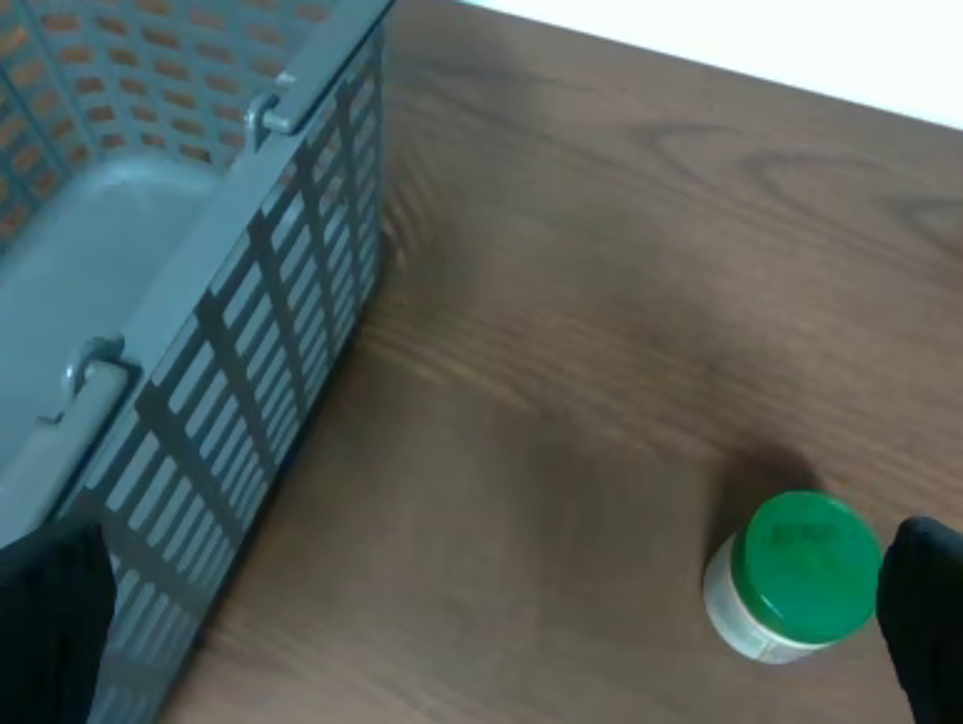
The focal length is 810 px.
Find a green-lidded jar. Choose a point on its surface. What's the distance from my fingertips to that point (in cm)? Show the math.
Where the fingertips would meet: at (482, 562), depth ≈ 9.5 cm
Green-lidded jar: at (792, 572), depth ≈ 37.2 cm
Ahead = object depth - fingertip depth = 37.2 - 9.5 = 27.7 cm
Right of the fingertips ≈ 14.0 cm
Down from the fingertips ≈ 10.4 cm
Distance = √(ahead² + right² + down²) = √(27.7² + 14.0² + 10.4²) = 32.7 cm
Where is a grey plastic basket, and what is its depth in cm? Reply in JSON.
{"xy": [38, 48], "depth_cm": 47.5}
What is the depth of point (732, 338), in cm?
53.6
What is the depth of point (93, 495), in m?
0.237
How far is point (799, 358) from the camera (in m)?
0.528
